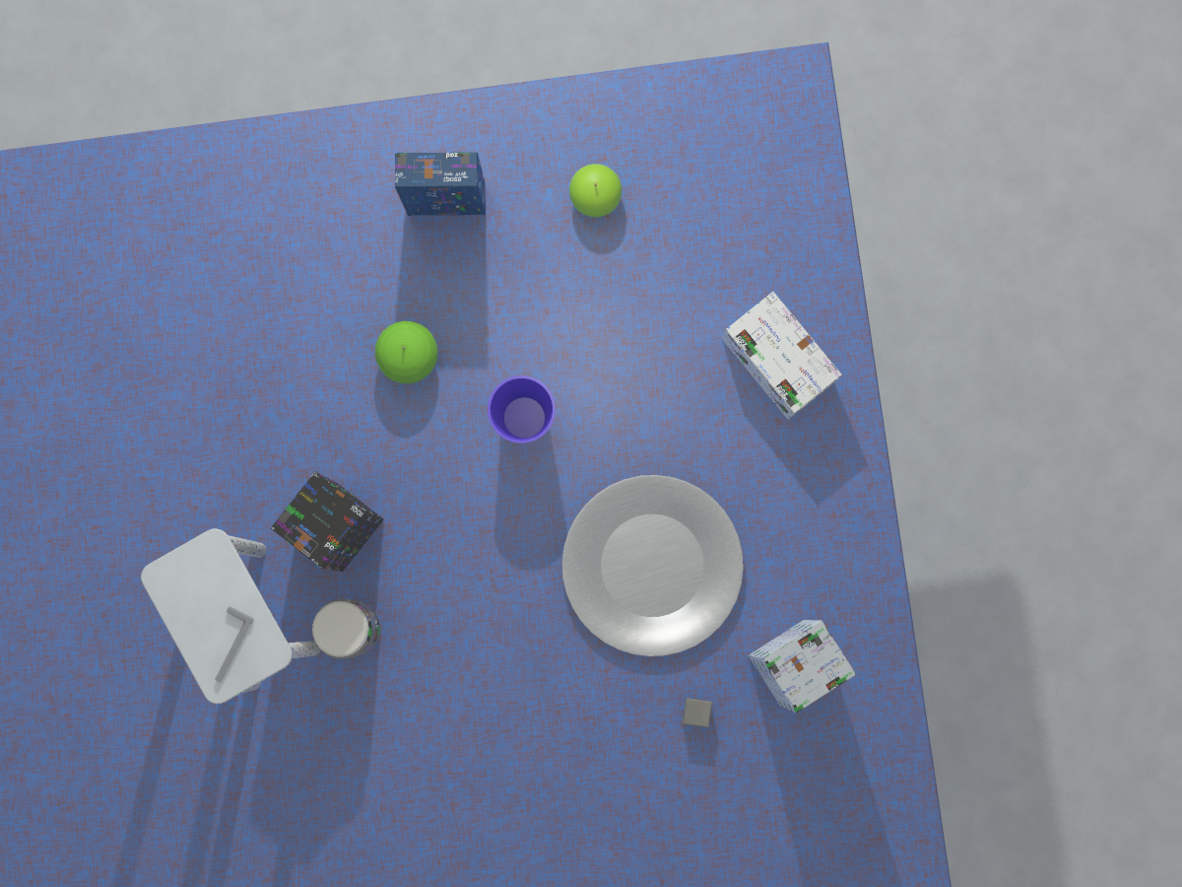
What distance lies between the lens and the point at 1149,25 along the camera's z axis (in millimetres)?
3393

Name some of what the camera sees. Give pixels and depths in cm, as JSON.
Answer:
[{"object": "plate", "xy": [652, 565], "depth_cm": 240.6}, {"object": "cup", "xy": [521, 409], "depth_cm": 242.2}]

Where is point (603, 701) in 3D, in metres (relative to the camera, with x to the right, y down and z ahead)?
(0.014, 0.299, 2.397)

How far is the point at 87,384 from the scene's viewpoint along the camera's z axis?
7.969 feet

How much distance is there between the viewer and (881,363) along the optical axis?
3346mm

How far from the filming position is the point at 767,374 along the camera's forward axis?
92.52 inches

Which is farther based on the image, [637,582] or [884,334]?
[884,334]

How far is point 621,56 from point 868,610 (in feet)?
4.313

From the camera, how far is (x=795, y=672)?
2205 mm

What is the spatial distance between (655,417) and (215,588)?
57.0 cm

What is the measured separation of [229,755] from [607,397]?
0.603 m

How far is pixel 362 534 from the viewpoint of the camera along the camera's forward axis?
2339 mm

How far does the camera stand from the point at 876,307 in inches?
132.05

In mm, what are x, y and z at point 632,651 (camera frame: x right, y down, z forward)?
(48, 240, 2387)

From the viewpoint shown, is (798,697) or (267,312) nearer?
(798,697)

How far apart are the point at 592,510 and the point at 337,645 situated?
0.338 metres

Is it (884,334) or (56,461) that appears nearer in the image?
(56,461)

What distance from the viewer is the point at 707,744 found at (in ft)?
7.850
